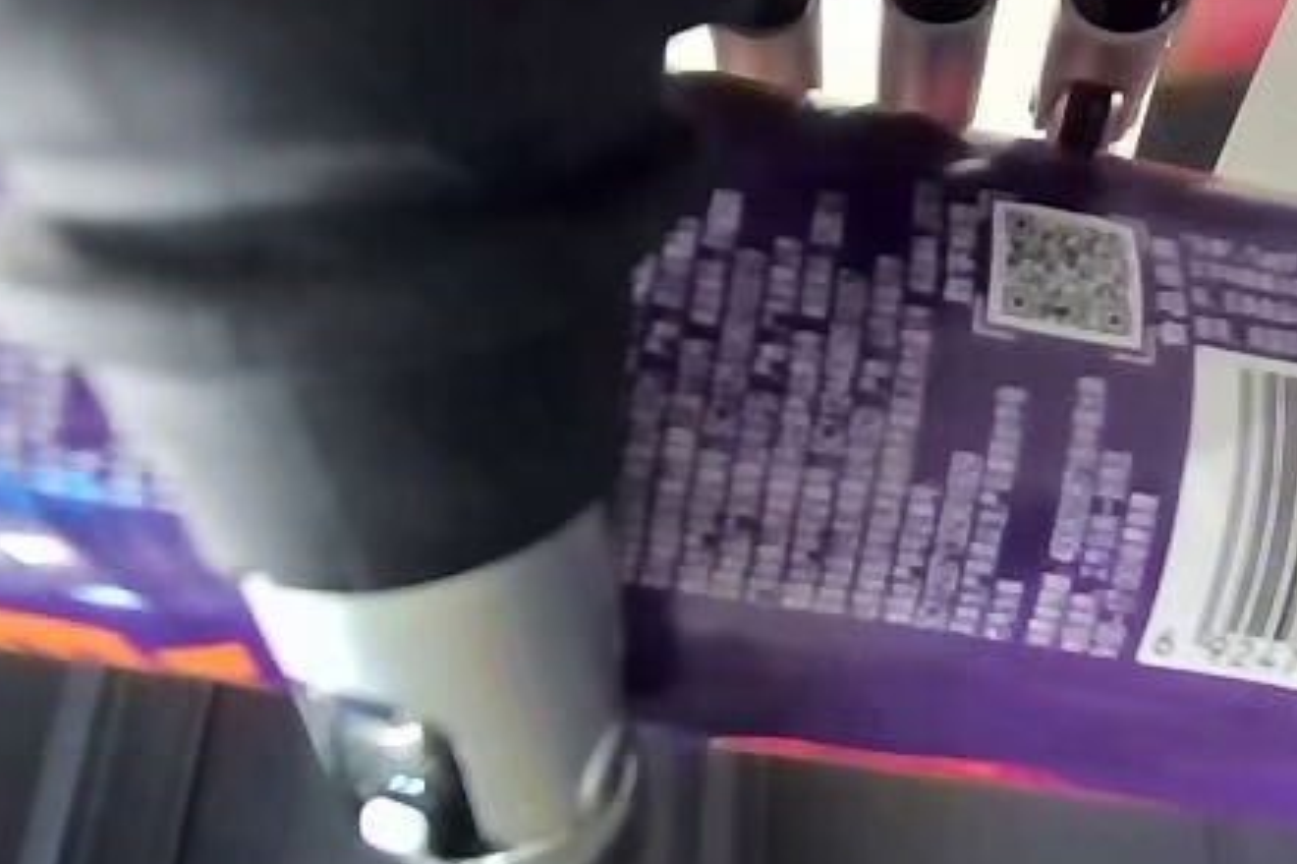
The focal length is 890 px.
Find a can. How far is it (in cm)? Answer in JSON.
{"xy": [1100, 476], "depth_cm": 9.0}
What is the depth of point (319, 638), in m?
0.065
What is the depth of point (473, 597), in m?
0.065
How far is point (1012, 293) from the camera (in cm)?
9.4
